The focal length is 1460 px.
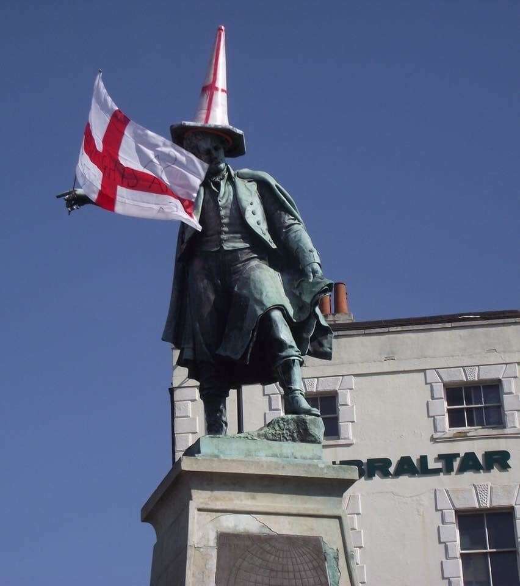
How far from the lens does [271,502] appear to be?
11297 millimetres

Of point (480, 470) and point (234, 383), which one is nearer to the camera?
point (234, 383)

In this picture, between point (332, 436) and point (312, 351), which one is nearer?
point (312, 351)

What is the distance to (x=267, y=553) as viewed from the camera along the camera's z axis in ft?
36.3

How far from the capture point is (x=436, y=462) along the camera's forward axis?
3061 centimetres

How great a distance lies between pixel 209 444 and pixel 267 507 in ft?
2.17

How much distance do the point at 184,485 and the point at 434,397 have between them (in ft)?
66.2

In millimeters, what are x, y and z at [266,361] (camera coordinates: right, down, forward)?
(54, 576, 12250)

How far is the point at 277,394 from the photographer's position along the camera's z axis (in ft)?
103

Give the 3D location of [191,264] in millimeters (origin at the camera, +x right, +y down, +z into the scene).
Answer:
(-588, -245, 12617)

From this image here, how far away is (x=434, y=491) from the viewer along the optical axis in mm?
30375

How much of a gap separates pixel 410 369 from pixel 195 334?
63.2 feet

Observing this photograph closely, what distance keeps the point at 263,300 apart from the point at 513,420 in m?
19.4

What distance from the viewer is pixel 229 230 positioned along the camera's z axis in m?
12.5

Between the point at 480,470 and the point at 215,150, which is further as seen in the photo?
the point at 480,470

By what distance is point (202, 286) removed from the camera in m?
12.4

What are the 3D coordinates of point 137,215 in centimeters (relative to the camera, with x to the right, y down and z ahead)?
(-109, -69, 1296)

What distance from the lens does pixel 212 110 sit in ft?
42.4

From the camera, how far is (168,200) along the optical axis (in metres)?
12.7

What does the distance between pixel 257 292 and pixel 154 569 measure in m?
2.47

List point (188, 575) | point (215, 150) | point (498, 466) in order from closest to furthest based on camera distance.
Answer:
point (188, 575), point (215, 150), point (498, 466)

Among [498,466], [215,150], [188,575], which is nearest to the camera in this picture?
[188,575]

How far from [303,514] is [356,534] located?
18998mm
